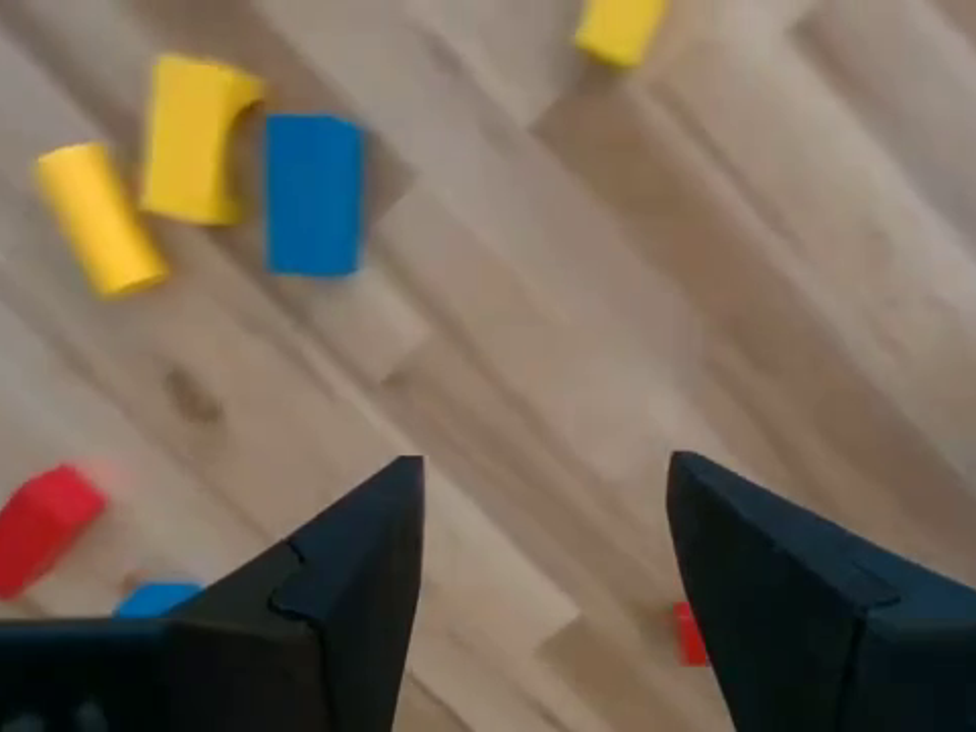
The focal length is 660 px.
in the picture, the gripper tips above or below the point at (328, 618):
above
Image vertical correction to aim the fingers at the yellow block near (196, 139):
up
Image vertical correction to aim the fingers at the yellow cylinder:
up
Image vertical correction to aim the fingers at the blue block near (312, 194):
up
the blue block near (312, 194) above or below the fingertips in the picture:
above
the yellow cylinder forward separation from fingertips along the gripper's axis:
7.1 inches
